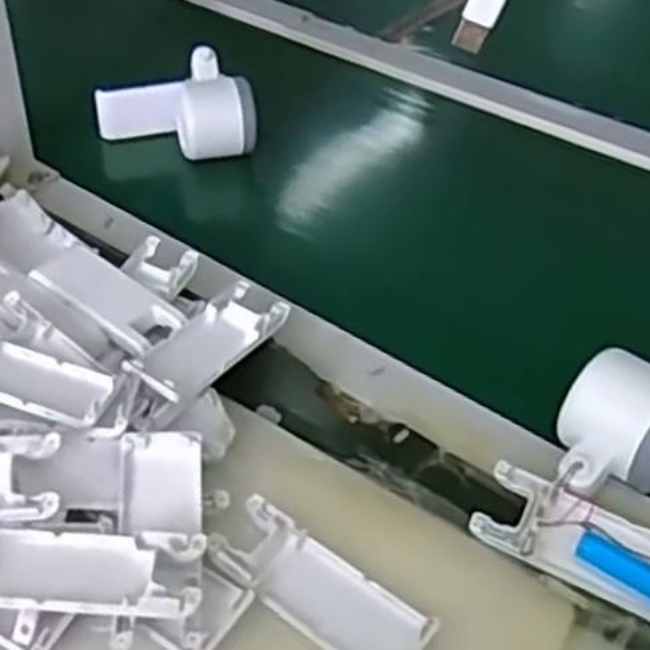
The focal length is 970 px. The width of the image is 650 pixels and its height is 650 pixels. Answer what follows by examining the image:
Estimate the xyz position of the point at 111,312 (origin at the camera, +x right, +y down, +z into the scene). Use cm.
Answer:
(-12.3, -0.7, 55.1)

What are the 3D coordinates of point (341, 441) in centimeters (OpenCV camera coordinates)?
(0.8, 6.3, 53.2)

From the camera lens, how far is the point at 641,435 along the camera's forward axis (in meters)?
0.488

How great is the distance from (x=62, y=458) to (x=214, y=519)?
0.081m

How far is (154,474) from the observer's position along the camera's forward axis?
0.467 meters

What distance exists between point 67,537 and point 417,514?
0.553ft

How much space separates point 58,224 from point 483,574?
0.356 meters

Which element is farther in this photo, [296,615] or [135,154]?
[135,154]

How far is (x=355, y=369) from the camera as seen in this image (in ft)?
1.867

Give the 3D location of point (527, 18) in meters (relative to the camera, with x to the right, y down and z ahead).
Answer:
(0.197, -0.300, 0.956)

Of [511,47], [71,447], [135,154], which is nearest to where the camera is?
[71,447]

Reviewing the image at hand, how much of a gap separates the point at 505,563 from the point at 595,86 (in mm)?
606

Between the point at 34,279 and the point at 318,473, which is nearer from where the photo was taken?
the point at 318,473

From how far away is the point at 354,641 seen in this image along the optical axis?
16.82 inches

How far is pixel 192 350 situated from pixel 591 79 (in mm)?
577

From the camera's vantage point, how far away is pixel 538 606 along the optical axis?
1.490 feet

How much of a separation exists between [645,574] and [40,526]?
0.900 ft

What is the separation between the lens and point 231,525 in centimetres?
46.0

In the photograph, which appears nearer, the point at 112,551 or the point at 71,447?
the point at 112,551

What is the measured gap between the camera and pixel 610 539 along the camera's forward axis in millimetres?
465

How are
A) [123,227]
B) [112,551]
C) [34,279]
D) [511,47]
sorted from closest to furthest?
[112,551] < [34,279] < [123,227] < [511,47]

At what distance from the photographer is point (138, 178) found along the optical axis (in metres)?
0.779

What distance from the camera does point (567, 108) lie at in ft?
2.837
